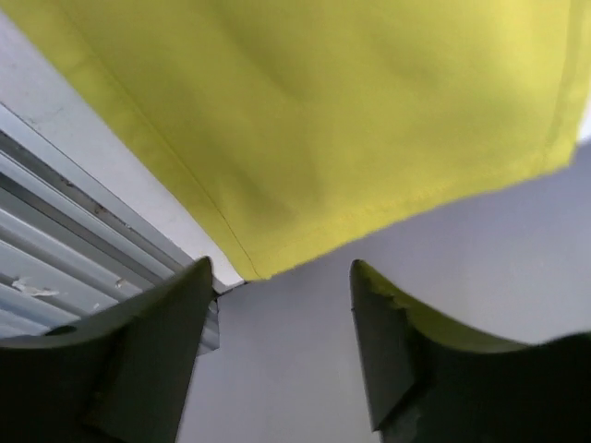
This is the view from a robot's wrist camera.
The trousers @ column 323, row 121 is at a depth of 5.8 inches.
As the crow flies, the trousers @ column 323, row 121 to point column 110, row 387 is 4.6 inches.
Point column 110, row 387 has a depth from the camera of 2.7 inches.
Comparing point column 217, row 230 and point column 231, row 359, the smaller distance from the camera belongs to point column 217, row 230.
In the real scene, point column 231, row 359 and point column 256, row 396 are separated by 1.4 inches, point to point.
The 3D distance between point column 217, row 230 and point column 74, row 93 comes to 3.4 inches.
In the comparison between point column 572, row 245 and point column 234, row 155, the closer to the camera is point column 234, row 155.
